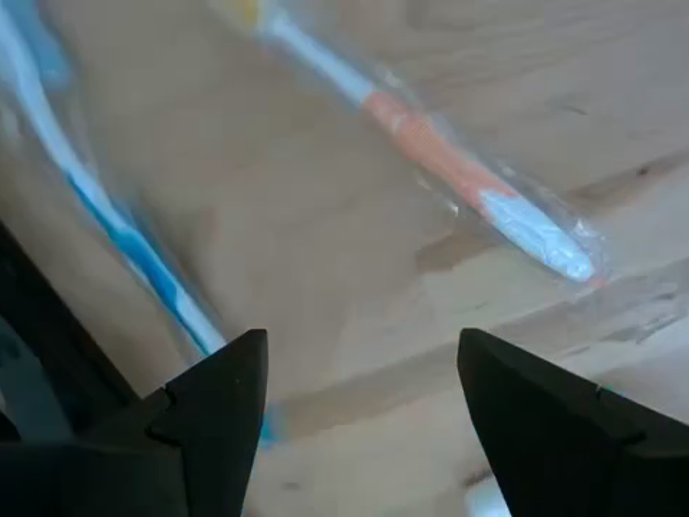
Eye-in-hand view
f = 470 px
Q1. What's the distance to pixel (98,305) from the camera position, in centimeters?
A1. ~17 cm

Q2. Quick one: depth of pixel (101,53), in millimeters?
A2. ~133 mm

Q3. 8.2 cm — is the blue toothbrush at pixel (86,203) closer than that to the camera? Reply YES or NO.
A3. NO

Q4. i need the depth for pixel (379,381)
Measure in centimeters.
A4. ~20 cm

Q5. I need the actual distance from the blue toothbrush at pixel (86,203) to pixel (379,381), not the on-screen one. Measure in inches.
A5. ~5 in

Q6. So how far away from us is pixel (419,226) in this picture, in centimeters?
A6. ~17 cm

